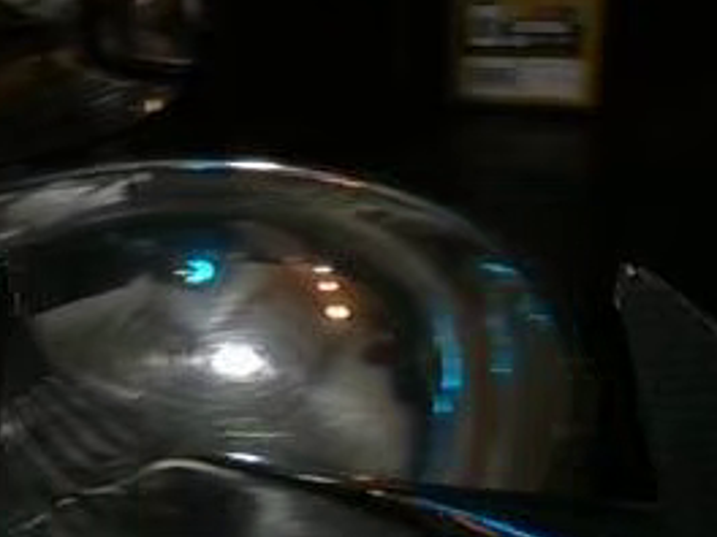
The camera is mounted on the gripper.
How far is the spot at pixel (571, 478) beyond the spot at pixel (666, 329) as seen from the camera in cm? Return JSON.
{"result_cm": 7.5}
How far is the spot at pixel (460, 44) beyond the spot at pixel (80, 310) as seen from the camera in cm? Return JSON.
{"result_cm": 25.4}
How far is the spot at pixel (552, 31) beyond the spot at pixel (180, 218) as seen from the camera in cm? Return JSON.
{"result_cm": 22.7}
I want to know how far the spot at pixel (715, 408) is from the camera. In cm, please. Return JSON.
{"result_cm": 9.5}
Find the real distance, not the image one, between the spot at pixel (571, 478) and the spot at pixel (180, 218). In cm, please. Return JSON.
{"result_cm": 11.4}
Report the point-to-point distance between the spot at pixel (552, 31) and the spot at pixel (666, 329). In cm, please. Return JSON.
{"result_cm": 39.7}
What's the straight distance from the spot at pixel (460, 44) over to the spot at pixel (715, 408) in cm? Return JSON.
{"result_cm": 41.3}
